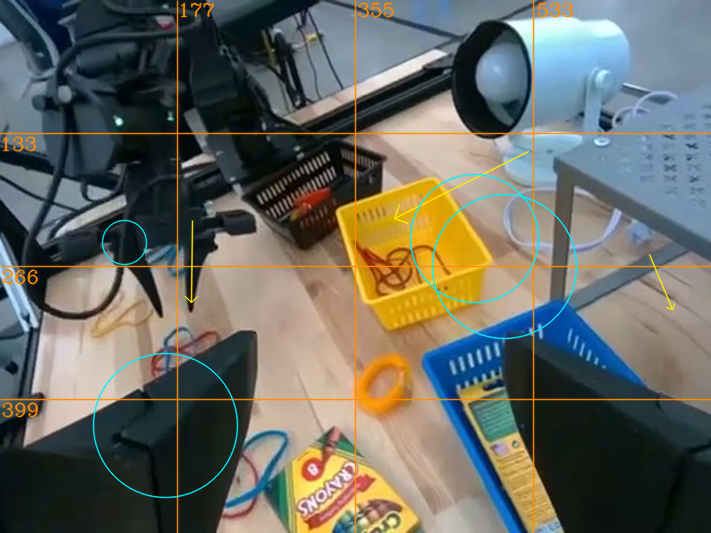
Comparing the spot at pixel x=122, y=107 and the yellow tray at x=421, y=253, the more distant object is the yellow tray at x=421, y=253.
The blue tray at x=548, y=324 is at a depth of 0.358 m.
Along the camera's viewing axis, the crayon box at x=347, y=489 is 0.339 m out.
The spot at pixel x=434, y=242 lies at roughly 0.523 m from the camera.
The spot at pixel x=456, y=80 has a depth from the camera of 0.520 m.
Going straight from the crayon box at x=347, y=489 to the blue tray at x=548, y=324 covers 0.188 m.
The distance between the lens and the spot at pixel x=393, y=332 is 0.450 m.
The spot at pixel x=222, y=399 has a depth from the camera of 0.081 m.
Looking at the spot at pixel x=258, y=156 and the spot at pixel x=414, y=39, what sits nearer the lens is the spot at pixel x=258, y=156.
